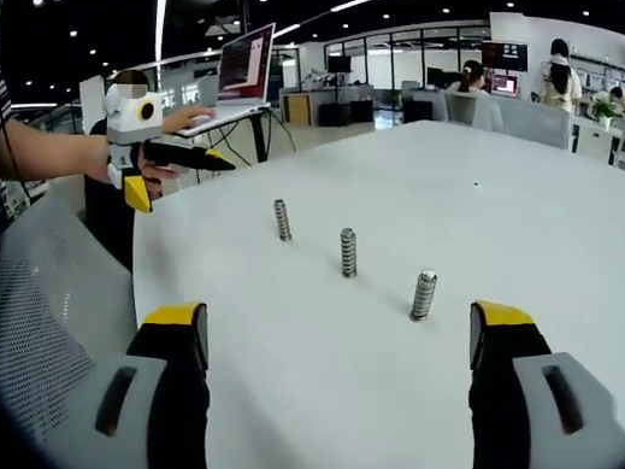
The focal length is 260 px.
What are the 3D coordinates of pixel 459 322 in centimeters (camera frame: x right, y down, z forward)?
(14.3, 9.2, 21.3)

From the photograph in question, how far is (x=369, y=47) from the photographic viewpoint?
4.818 meters

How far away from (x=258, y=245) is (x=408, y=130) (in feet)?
3.566

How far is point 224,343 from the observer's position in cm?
22.7

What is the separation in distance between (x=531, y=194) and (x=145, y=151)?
2.517 ft

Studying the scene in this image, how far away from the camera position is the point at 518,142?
0.937 m

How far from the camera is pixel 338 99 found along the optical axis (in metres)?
4.584

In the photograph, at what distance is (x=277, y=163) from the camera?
78.0 centimetres

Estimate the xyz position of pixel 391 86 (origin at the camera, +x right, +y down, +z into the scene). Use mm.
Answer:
(1759, -3292, 4813)

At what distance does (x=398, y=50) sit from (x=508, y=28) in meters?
2.797

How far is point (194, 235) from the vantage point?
42.1 cm

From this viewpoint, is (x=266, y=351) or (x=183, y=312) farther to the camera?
(x=266, y=351)

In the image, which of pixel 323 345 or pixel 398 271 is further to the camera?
pixel 398 271

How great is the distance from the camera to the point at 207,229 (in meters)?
0.437

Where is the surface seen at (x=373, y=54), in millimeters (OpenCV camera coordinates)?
(1427, -4262, 4870)

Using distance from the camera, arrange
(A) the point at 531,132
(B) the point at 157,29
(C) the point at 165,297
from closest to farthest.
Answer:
(C) the point at 165,297
(A) the point at 531,132
(B) the point at 157,29

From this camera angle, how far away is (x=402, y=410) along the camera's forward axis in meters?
0.151

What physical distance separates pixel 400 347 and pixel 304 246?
0.205 meters

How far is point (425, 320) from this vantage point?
22.6cm

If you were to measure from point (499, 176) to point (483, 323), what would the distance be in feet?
2.228

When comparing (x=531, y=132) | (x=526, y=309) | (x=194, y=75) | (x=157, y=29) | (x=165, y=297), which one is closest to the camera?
(x=526, y=309)

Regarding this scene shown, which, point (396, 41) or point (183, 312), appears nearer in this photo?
point (183, 312)

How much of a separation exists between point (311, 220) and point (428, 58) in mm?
6055
